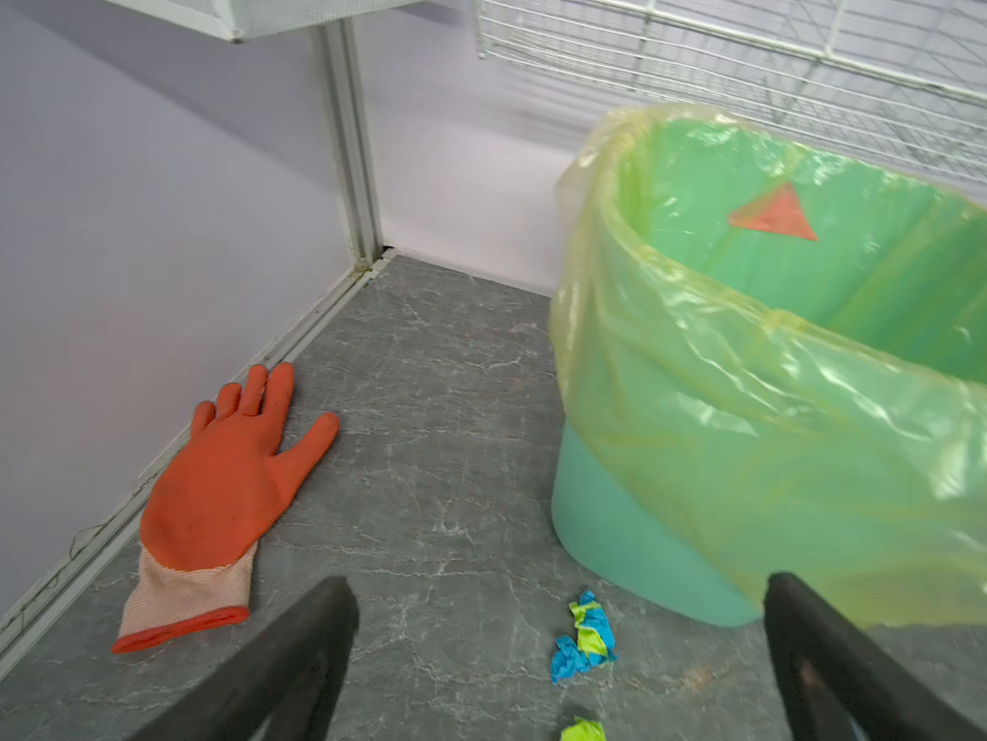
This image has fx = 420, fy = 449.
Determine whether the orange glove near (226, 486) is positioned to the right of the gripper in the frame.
no
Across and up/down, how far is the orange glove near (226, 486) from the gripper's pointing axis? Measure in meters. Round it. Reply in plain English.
To line the gripper up with the orange glove near (226, 486) in its own frame, it should move 0.24 m to the left and 0.13 m down.
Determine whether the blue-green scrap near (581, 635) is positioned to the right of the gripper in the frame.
yes
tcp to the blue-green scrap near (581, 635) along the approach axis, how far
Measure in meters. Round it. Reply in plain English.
Ignoring sideways offset, the blue-green scrap near (581, 635) is ahead of the fingertips along the approach axis by 0.12 m.
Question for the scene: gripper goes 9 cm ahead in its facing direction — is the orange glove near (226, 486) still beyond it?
yes
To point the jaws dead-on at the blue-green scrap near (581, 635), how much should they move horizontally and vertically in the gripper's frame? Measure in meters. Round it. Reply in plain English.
The alignment correction needed for the blue-green scrap near (581, 635) in the gripper frame is 0.02 m to the right and 0.20 m down.
